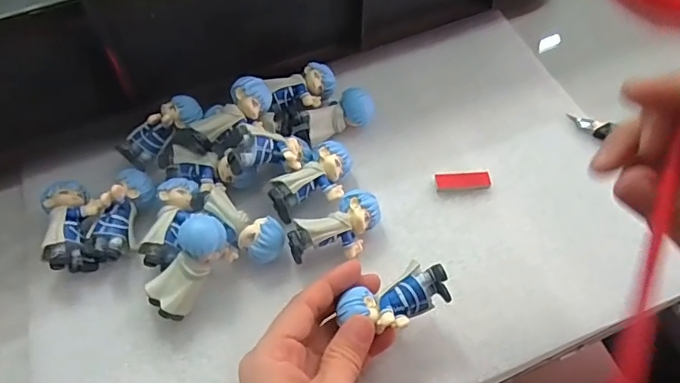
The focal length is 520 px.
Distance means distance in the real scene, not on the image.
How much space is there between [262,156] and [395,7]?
0.16 metres

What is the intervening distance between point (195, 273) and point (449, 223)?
0.16m

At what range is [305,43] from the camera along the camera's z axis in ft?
1.38

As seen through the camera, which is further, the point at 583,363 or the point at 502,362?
the point at 583,363

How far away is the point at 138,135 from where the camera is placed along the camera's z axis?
1.179 ft

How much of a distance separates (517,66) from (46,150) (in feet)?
1.22

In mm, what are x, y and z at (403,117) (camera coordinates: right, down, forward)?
(48, -57, 394)

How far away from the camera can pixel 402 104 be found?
0.40 m

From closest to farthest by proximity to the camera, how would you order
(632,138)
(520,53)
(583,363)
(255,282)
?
(632,138), (255,282), (520,53), (583,363)

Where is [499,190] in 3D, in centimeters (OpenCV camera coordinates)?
(11.0, -0.1, 35.7)

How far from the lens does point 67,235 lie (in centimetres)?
31.7

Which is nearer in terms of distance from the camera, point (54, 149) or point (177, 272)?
point (177, 272)

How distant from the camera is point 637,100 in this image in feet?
0.66

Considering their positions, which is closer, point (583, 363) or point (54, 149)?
point (54, 149)

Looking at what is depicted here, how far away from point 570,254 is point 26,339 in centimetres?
33.5

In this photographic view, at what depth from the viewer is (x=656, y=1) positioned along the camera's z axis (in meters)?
0.46

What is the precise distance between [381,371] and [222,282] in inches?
4.42

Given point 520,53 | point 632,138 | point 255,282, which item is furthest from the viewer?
point 520,53

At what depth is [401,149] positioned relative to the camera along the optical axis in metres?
0.38

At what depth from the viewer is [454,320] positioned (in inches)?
12.17

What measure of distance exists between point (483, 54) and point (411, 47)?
0.196 feet

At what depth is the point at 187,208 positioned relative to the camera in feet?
1.08

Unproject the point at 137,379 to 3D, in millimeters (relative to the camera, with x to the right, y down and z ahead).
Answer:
(-115, 107, 293)
